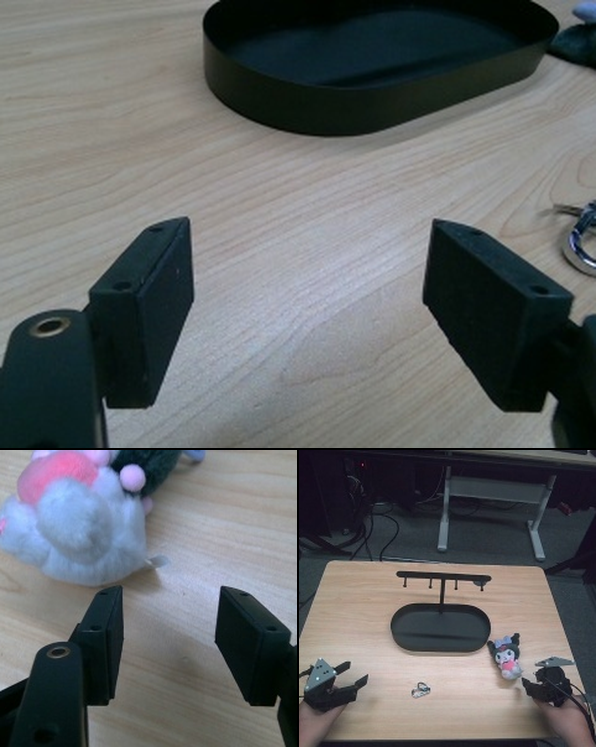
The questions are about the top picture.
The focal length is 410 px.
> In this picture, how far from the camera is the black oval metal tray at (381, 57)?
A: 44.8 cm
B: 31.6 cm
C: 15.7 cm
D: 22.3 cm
B: 31.6 cm
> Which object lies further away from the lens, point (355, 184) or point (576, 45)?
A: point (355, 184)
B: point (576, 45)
B: point (576, 45)
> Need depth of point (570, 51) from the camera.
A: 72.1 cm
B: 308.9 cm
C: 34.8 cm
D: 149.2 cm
C: 34.8 cm
